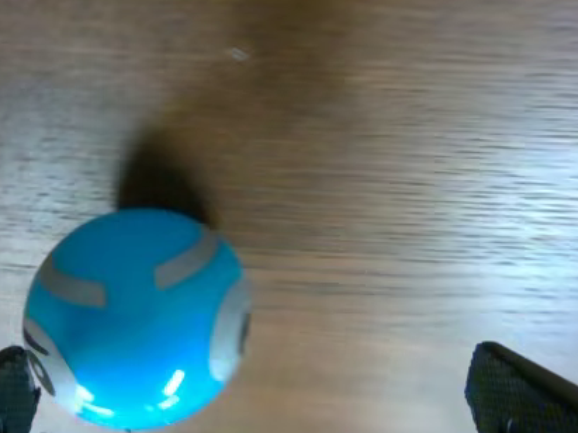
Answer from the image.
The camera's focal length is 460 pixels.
Question: Estimate how far the spot at <210, 104> lies from the spot at <110, 117> in the physical scene. Answer in a sentence.
Answer: It's about 29 millimetres.

Question: Length of the straight line joining the spot at <168, 272> and the spot at <255, 367>? Answer in a sentence.
Answer: It comes to 104 millimetres.

Question: Of the spot at <473, 76> and the spot at <276, 218>, which lies nearer to the camera? Answer in a sentence.
Answer: The spot at <473, 76> is nearer.

Question: Tell me if the spot at <255, 367> is farther away than the spot at <168, 272>. Reply YES or NO.
Answer: YES.

Question: Who's farther from the camera here, the spot at <210, 104> or the spot at <24, 392>? Tell me briefly.
Answer: The spot at <210, 104>.

Question: How much distance separates the camera from the spot at <110, 117>? Tell me briefly.
Answer: Around 121 millimetres.

